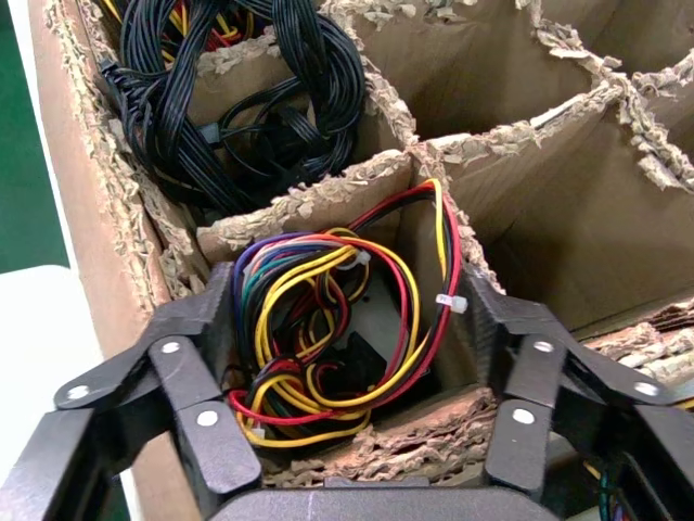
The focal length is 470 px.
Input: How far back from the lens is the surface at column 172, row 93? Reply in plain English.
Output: Looks like 6.2 in.
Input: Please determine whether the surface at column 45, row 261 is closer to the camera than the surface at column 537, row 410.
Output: no
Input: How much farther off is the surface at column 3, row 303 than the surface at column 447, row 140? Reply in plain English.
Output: That's about 25.1 in.
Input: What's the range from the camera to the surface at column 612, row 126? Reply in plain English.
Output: 7.9 in.
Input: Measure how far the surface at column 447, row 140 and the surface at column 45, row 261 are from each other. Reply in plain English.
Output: My estimate is 45.3 in.
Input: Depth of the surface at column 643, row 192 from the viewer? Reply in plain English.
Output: The surface at column 643, row 192 sits about 7.9 in away.
